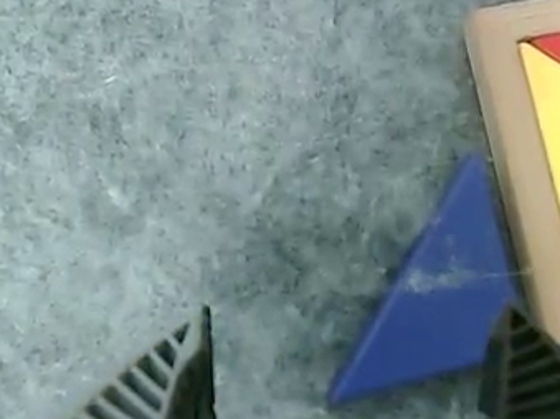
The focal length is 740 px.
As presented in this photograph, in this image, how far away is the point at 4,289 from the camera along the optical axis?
18.1 centimetres

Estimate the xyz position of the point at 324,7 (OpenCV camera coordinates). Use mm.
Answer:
(12, -53, 196)

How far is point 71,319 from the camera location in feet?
0.589

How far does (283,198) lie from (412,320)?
4.4 centimetres

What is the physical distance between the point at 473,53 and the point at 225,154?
67mm

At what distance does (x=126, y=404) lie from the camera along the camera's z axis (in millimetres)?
102

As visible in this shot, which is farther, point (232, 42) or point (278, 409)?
point (232, 42)

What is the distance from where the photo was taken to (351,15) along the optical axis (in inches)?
7.69

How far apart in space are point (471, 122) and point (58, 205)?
0.344ft

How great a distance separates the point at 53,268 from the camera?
18.2 cm

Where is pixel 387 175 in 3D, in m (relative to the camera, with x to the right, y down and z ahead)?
(0.027, -0.008, 0.186)

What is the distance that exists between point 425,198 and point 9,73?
110 millimetres

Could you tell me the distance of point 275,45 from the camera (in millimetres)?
194

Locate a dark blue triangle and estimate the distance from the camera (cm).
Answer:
(435, 292), 17.0 cm

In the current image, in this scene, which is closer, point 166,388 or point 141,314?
point 166,388

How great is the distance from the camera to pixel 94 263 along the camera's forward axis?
182 millimetres

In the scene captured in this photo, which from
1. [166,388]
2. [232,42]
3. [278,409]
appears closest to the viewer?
[166,388]

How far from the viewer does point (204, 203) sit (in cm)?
18.5
